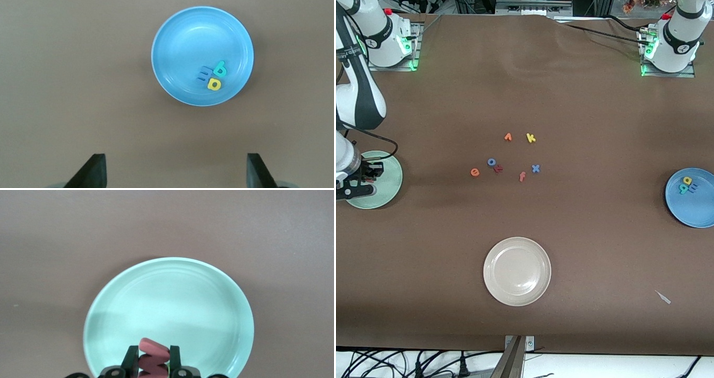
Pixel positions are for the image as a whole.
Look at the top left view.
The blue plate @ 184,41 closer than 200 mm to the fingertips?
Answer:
No
